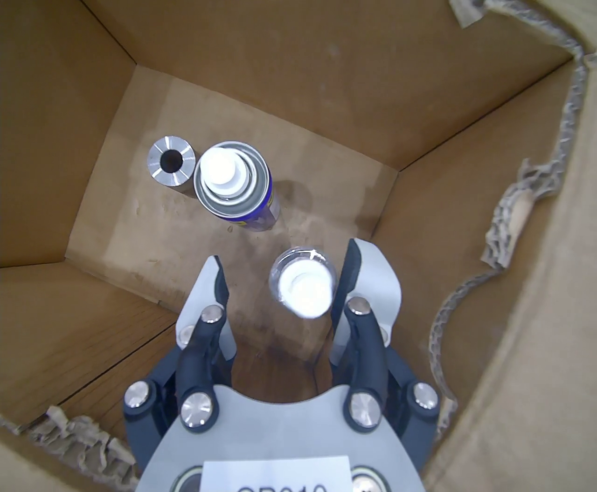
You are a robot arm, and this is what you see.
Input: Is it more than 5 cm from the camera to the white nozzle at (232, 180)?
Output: yep
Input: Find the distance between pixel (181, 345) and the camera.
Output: 7.9 cm
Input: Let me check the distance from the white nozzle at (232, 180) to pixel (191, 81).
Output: 18.1 cm
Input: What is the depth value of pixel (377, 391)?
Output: 6.6 cm
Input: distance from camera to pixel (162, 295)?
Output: 22.9 cm
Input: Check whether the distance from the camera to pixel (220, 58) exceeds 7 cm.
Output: yep
